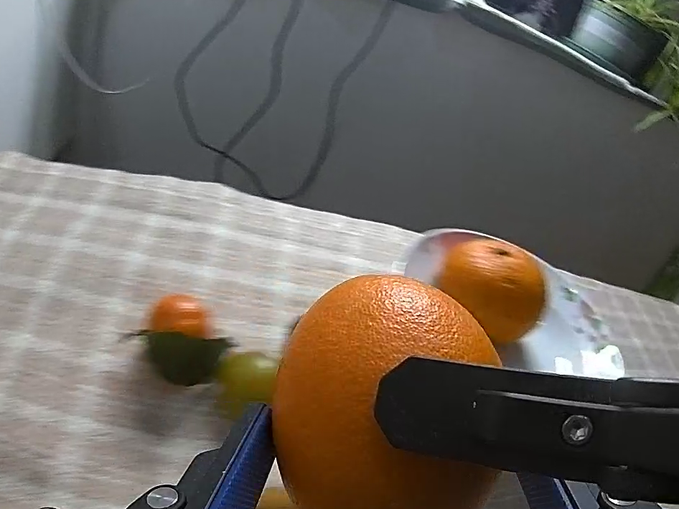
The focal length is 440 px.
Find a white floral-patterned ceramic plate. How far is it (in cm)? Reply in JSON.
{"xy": [568, 339], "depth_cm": 32.5}
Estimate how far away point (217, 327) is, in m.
0.235
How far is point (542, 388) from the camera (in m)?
0.075
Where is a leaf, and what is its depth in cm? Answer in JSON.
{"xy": [181, 360], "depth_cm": 18.9}
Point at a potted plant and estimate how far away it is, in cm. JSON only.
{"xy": [624, 29], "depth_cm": 56.1}
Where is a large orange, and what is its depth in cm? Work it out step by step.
Location: (501, 285)
Opposite edges: (457, 244), (536, 321)
Span in the image = √((536 - 457)² + (321 - 244)²) = 110 px
True span ≈ 7.2 cm
Depth = focal length · true span / span in the image = 440 · 7.2 / 110 = 28.8 cm
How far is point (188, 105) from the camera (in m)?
0.499
